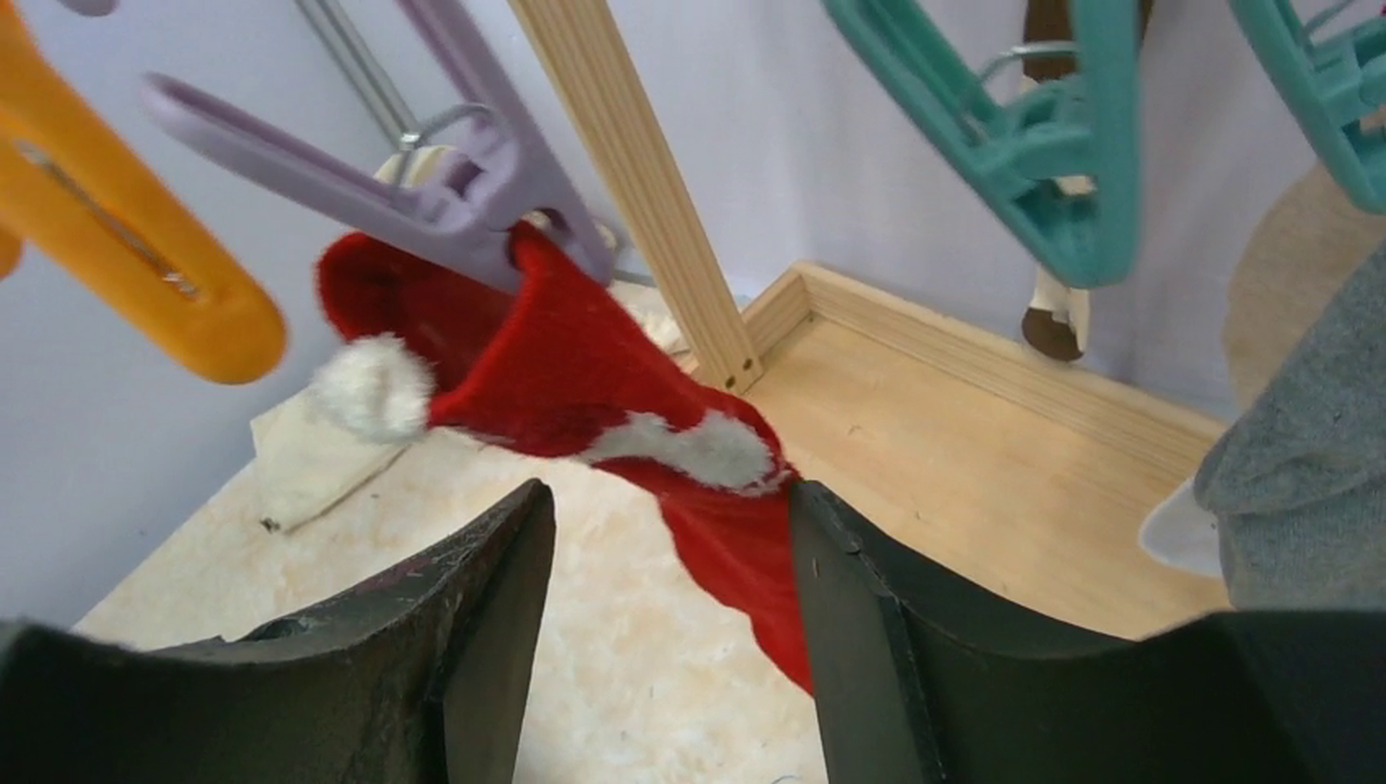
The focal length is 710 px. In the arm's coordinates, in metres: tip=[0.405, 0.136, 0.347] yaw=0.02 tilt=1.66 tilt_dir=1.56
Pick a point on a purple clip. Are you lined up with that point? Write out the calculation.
Purple clip: at (474, 213)
Where the gripper would land if lowered straight down: (674, 494)
Gap right in the image ≈ -0.006 m
Gap up in the image ≈ -0.004 m
Image right, in the arm's axes = (cos(yaw), sin(yaw)) = (cos(0.02), sin(0.02)) = (1.000, 0.020)
Image up, in the arm's axes = (-sin(yaw), cos(yaw)) = (-0.020, 1.000)
Move = gap right * image right + gap up * image up = -0.006 * (1.000, 0.020) + (-0.004) * (-0.020, 1.000) = (-0.006, -0.004) m
Target = tip + move = (0.405, 0.136) + (-0.006, -0.004) = (0.399, 0.132) m
Distance to move = sqrt((-0.006)^2 + (-0.004)^2) = 0.007 m
Lined up (within 0.02 m)? 0.007 < 0.02, so yes
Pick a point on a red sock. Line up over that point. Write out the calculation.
Red sock: at (556, 360)
Where the gripper would land if lowered straight down: (674, 494)
Gap right in the image ≈ -0.003 m
Gap up in the image ≈ -0.011 m, after correcting for the viewing angle (in raw pixels, the point is above the landing spot)
Image right, in the arm's axes = (cos(yaw), sin(yaw)) = (cos(0.02), sin(0.02)) = (1.000, 0.020)
Image up, in the arm's axes = (-sin(yaw), cos(yaw)) = (-0.020, 1.000)
Move = gap right * image right + gap up * image up = -0.003 * (1.000, 0.020) + (-0.011) * (-0.020, 1.000) = (-0.003, -0.011) m
Target = tip + move = (0.405, 0.136) + (-0.003, -0.011) = (0.402, 0.125) m
Distance to move = sqrt((-0.003)^2 + (-0.011)^2) = 0.011 m
Lined up to begin with (within 0.02 m)? 0.011 < 0.02, so yes
